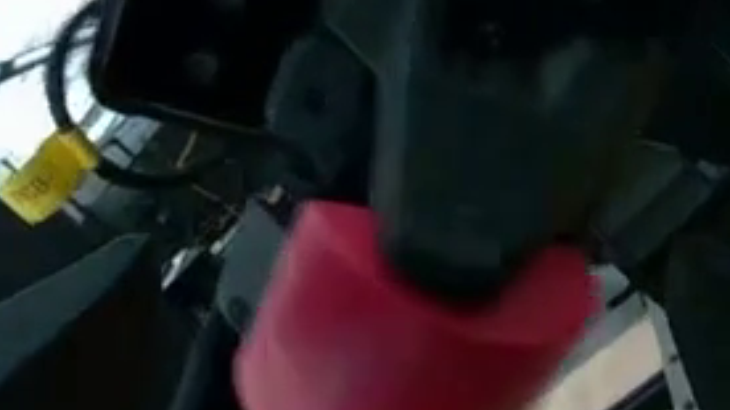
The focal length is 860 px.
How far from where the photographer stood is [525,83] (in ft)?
0.431

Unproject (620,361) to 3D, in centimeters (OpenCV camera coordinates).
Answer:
(21.1, 12.8, 73.3)

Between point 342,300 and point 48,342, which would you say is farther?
point 342,300

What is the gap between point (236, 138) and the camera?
0.699 feet

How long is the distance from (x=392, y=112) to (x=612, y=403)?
628 mm

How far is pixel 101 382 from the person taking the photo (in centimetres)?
8.8

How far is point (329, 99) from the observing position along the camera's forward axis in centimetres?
19.1

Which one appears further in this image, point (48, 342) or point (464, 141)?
point (464, 141)

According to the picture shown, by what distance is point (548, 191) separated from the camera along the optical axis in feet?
0.383

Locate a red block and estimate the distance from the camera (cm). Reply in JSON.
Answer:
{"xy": [408, 342], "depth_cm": 11.0}

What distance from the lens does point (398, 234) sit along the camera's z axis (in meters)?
0.108

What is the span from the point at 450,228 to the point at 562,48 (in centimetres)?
5.1

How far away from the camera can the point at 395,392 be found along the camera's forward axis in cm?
11.4

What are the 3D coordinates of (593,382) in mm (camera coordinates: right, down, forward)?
(191, 147, 740)

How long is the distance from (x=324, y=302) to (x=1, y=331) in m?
0.045

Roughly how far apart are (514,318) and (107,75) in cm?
12.9

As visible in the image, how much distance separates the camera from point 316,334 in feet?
0.379
